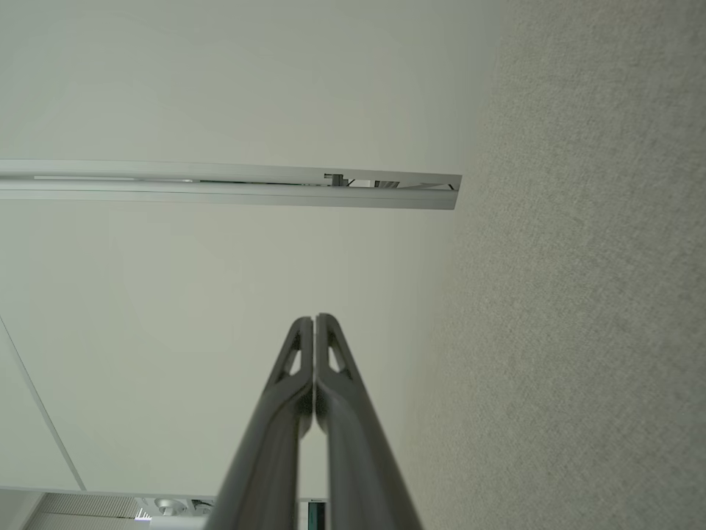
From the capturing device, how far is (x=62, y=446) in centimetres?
70.7

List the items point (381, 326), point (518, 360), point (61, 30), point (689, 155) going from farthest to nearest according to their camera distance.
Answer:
point (381, 326)
point (61, 30)
point (518, 360)
point (689, 155)

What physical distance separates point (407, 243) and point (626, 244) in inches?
15.15

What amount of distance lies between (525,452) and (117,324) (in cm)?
61.5

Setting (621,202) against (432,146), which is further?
(432,146)

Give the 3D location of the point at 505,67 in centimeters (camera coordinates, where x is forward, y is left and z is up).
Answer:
(30.9, -12.4, 16.2)

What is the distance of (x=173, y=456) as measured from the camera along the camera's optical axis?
74.3 cm

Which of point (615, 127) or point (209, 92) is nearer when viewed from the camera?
point (615, 127)

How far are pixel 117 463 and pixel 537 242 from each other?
0.934 metres

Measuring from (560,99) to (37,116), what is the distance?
0.581 meters

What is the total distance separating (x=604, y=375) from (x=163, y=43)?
520 mm

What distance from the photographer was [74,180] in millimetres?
462

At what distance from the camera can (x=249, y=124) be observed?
460 millimetres

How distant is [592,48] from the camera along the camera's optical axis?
20.4 cm

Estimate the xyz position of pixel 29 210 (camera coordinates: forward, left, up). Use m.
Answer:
(0.474, 0.477, 0.081)

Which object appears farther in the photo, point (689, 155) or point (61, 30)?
point (61, 30)

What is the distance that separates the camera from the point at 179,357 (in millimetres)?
619

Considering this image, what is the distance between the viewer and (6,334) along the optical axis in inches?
22.37

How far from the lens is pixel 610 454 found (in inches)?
6.97

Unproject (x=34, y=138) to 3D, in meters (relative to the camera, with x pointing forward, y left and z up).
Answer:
(0.433, 0.431, 0.172)

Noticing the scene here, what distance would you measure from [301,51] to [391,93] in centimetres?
12.2

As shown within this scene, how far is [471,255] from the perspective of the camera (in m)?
0.343

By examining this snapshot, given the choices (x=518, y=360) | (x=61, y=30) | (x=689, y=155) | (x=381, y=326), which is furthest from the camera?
(x=381, y=326)
